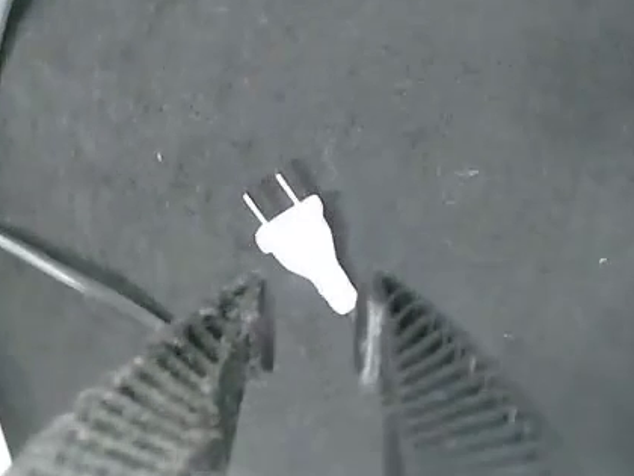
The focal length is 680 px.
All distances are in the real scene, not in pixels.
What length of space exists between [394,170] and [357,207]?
1.8 cm

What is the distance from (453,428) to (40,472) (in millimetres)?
51

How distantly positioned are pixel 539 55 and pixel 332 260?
0.094m

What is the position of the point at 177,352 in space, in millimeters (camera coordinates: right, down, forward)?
(-21, 17, 103)

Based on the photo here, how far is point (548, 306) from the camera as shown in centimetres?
23.8

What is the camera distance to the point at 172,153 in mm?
224

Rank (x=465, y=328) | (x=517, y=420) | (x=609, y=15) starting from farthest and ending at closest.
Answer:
(x=465, y=328), (x=609, y=15), (x=517, y=420)

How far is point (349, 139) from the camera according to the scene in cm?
22.1

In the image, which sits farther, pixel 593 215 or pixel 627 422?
pixel 627 422

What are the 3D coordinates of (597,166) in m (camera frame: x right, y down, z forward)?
(0.091, -0.023, 0.222)

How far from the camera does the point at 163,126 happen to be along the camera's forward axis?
22.1 centimetres

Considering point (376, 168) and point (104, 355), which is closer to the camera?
point (376, 168)

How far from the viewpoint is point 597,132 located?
0.219 meters

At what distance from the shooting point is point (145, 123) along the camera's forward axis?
0.221m

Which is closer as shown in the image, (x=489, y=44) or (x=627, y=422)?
(x=489, y=44)

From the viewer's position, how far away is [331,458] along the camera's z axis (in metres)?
0.259

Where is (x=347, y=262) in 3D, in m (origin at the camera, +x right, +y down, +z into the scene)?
(0.011, 0.008, 0.234)

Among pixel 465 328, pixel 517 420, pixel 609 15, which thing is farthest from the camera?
pixel 465 328

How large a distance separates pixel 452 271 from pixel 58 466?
0.169 metres

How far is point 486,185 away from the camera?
225mm

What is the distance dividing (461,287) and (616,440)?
0.275ft

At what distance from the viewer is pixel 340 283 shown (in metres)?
0.235
